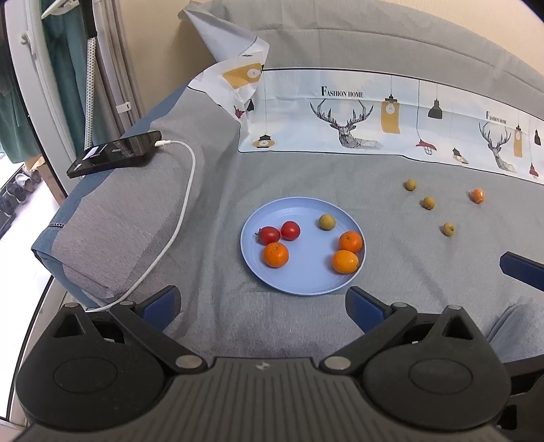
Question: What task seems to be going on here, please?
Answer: Putting small fruits on a plate

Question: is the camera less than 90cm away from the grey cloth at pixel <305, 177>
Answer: yes

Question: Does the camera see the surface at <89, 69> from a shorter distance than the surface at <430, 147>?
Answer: yes

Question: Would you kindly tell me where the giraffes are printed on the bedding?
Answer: The animals printed on the white band of the bedding are deer with antlers, not giraffes.

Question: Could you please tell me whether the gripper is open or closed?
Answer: The gripper is open, with its fingers apart.

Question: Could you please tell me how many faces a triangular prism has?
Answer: Five faces

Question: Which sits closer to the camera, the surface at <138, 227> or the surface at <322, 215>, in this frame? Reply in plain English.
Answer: The surface at <138, 227> is closer to the camera.

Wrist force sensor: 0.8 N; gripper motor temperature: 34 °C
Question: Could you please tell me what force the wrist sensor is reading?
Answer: The wrist force sensor is reading 0.8 N.

